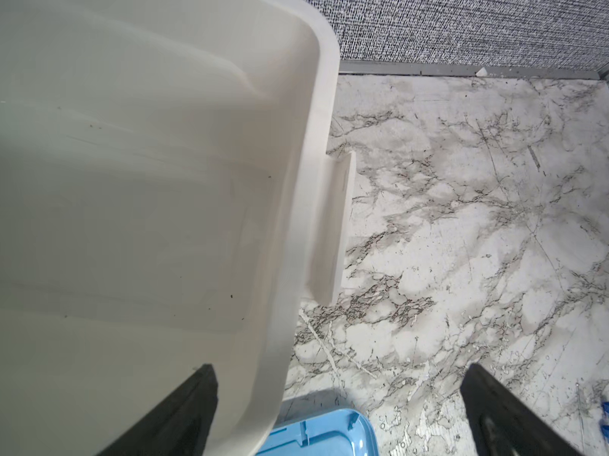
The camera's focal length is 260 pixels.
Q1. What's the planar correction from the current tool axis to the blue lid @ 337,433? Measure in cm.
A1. Left: 0.1 cm, down: 20.1 cm.

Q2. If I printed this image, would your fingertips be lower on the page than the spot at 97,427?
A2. No.

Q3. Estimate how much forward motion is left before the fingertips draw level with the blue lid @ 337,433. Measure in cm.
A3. About 8.8 cm.

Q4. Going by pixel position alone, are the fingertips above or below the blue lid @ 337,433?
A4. Above.

